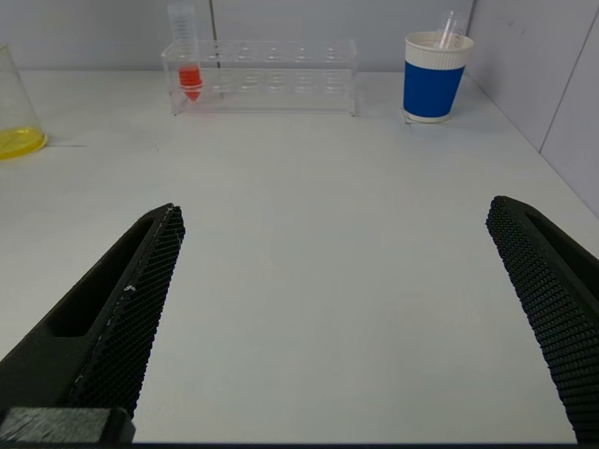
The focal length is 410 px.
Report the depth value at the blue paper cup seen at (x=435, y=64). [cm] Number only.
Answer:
45
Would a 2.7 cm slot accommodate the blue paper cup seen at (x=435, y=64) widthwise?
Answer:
No
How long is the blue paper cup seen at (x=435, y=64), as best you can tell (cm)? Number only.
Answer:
11
